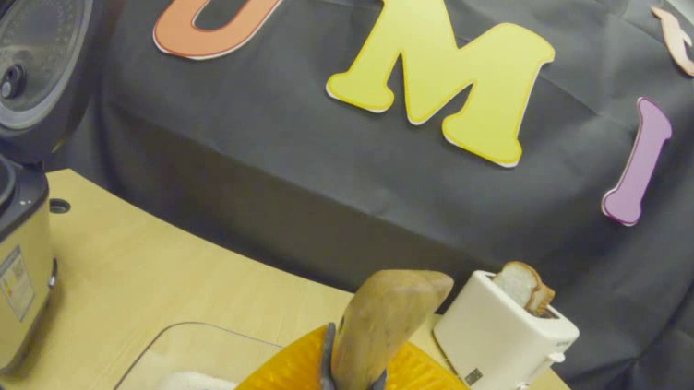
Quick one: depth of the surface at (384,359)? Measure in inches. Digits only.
3.4
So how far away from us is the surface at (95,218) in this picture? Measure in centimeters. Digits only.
40.4
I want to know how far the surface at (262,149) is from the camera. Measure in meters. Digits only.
0.515
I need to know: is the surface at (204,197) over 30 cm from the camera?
Yes
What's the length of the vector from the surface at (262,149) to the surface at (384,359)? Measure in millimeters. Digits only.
482
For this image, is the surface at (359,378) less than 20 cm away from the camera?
Yes
